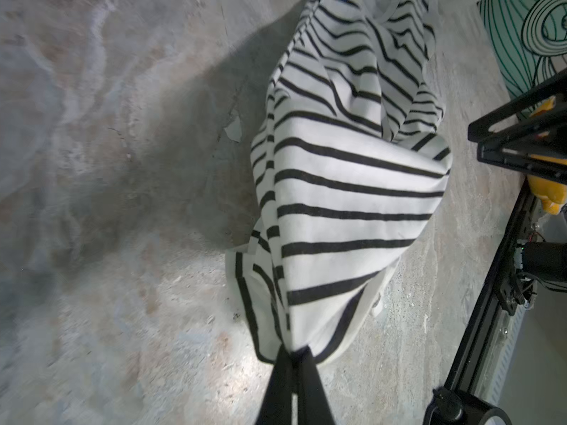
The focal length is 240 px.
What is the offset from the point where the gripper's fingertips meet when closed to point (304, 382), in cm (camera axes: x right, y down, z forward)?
(0.4, -0.6, -2.3)

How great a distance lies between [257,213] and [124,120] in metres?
0.113

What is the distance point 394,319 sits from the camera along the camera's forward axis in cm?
27.7

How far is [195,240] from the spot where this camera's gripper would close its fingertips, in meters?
0.119

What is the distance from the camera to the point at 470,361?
344 millimetres

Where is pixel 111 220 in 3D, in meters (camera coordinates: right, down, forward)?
(-0.114, 0.005, 0.161)

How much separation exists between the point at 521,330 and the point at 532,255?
136 mm

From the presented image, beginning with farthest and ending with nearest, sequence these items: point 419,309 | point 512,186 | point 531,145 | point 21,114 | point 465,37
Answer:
point 512,186, point 465,37, point 419,309, point 531,145, point 21,114

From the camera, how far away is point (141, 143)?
0.569ft

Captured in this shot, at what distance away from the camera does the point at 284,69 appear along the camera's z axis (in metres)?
0.218

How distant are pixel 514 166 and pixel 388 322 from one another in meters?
0.189

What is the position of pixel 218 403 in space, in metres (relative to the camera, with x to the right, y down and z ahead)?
(-0.049, 0.137, 0.181)

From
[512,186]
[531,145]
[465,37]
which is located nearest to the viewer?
[531,145]

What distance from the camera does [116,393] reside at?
0.154 metres

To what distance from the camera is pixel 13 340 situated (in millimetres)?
136

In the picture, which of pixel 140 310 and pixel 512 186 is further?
pixel 512 186

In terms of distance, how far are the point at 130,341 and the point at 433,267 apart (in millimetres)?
349

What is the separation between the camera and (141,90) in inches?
6.94

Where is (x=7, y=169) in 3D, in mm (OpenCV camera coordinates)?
(-157, -23, 142)

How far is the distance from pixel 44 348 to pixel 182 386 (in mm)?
85

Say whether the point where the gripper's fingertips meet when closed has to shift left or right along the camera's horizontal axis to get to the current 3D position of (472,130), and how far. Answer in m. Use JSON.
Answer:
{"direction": "right", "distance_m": 0.168}

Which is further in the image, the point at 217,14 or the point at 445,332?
the point at 445,332

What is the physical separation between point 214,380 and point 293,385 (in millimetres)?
141

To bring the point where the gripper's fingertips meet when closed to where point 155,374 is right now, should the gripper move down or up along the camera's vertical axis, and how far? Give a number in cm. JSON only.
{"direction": "down", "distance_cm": 5.1}

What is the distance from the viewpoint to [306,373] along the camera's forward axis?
0.240 feet

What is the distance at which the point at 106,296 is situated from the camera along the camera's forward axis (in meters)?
0.157

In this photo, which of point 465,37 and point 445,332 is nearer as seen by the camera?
point 445,332
